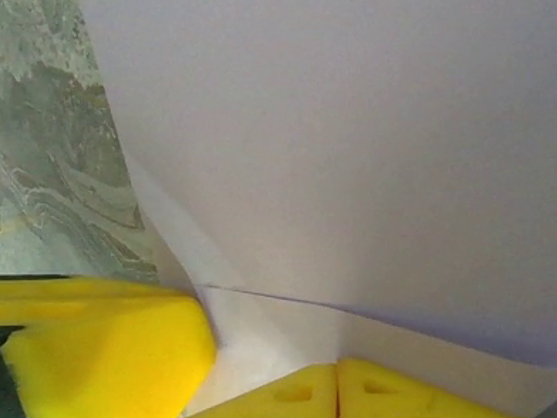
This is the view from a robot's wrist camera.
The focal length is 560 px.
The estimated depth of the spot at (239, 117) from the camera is 95 millimeters.
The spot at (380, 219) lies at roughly 79 millimeters from the camera.
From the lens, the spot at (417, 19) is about 65 millimeters away.
